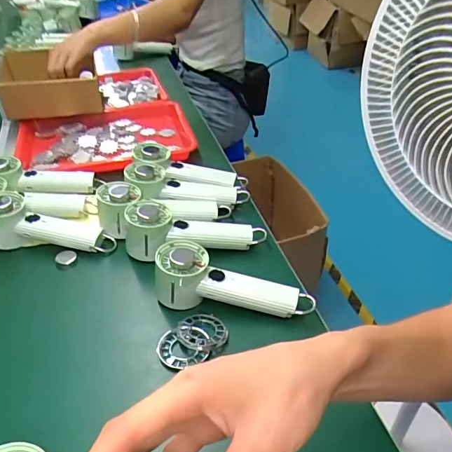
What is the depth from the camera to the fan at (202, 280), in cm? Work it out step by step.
Opposite edges: (156, 288), (314, 299)
Physical size across the view ≈ 19.1 cm
Size in pixels = √((314 - 156)² + (299 - 288)²) = 158 px
Focal length ≈ 430 px
Distance from the camera = focal length · physical size / size in pixels = 430 · 19.1 / 158 = 52.0 cm
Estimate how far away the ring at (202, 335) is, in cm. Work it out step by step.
Opposite edges: (176, 333), (228, 333)
Physical size across the view ≈ 6.0 cm
Size in pixels = 228 - 176 = 52 px
Distance from the camera = focal length · physical size / size in pixels = 430 · 6.0 / 52 = 49.6 cm
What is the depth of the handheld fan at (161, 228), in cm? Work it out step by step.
Opposite edges: (125, 238), (266, 233)
Physical size across the view ≈ 19.4 cm
Size in pixels = √((266 - 125)² + (238 - 233)²) = 141 px
Distance from the camera = focal length · physical size / size in pixels = 430 · 19.4 / 141 = 59.2 cm
